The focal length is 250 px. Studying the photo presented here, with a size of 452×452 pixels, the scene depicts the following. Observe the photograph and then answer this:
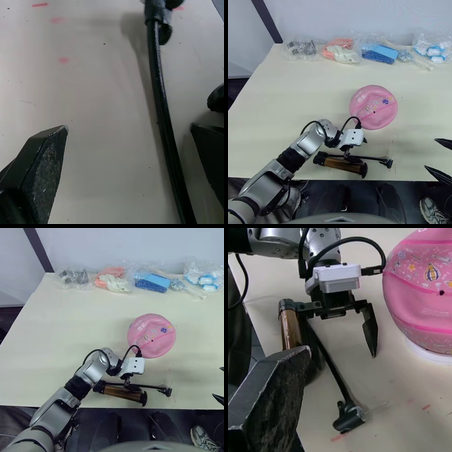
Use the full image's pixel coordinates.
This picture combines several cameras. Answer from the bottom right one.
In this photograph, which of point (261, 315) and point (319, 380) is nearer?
point (319, 380)

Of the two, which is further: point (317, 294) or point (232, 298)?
point (232, 298)

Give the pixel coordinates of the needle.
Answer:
[374, 407]

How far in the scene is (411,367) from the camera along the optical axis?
297 millimetres

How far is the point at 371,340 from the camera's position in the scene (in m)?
0.325

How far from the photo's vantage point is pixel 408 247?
289mm

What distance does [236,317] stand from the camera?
78.6 cm

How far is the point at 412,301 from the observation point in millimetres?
286

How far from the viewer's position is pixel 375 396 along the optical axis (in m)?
0.271

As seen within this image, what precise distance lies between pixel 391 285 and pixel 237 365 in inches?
26.17

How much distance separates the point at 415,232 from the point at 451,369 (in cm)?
17.8

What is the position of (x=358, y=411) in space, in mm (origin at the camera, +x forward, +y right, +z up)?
(246, 19, -72)

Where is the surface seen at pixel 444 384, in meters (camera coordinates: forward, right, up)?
(0.272, 0.121, -0.052)

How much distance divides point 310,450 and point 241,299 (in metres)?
0.329

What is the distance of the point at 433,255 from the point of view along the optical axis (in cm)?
28.0

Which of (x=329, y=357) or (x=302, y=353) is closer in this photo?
(x=302, y=353)

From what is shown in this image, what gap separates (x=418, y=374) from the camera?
0.941 feet

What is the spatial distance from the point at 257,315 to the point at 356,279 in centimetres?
22.5
